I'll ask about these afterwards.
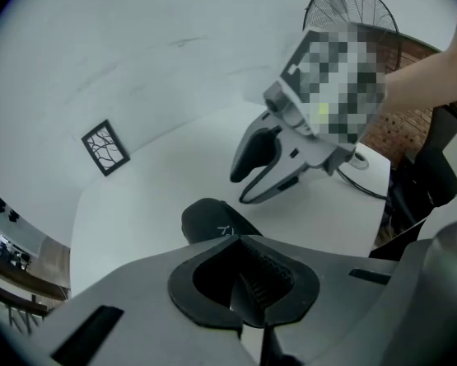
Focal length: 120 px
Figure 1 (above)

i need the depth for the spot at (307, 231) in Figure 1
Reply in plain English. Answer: Roughly 155 millimetres.
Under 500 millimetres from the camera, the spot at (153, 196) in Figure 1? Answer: yes
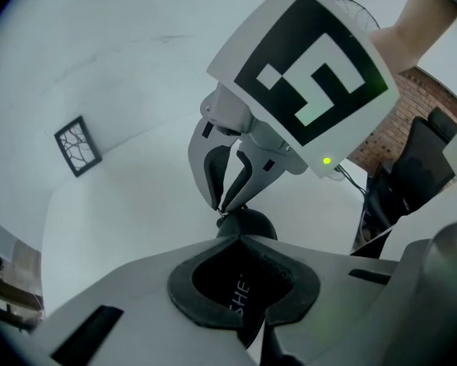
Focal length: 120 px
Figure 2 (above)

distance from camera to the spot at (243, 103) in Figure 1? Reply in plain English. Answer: Roughly 469 millimetres from the viewpoint.
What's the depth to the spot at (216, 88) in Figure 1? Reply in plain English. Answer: Close to 401 millimetres.
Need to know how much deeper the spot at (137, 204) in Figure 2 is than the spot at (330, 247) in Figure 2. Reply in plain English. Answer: Just about 45 millimetres.
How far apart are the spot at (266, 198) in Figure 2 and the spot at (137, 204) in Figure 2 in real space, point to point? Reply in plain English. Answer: About 233 millimetres, straight-line.
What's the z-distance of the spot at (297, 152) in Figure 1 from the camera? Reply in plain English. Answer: The depth is 107 millimetres.
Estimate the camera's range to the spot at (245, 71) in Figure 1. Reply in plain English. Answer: It's 407 millimetres away.
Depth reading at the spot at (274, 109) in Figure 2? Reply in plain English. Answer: It's about 65 millimetres away.
